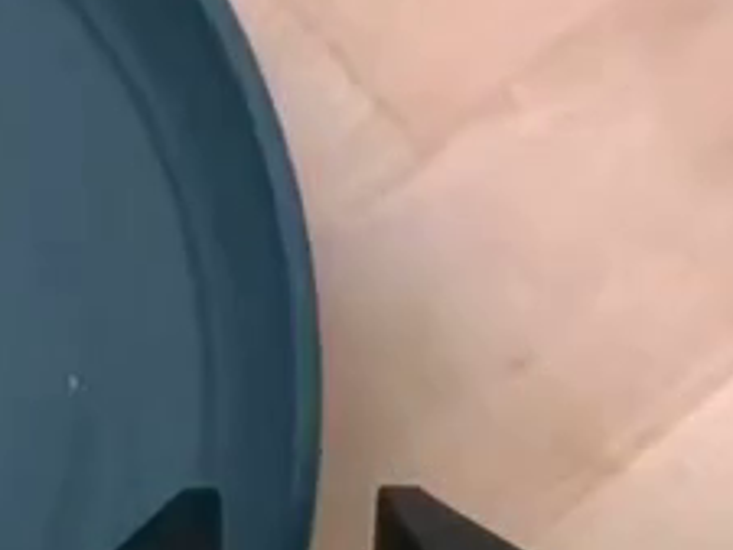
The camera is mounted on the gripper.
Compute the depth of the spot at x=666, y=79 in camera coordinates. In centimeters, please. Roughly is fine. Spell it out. sixteen centimetres
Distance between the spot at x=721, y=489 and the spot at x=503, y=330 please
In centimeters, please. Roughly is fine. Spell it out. four centimetres
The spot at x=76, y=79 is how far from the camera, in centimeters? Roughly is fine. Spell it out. fifteen centimetres
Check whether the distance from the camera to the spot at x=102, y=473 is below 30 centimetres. yes
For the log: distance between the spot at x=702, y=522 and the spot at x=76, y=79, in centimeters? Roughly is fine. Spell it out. eleven centimetres
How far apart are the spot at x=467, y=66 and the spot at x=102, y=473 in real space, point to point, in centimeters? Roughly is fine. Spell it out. eight centimetres
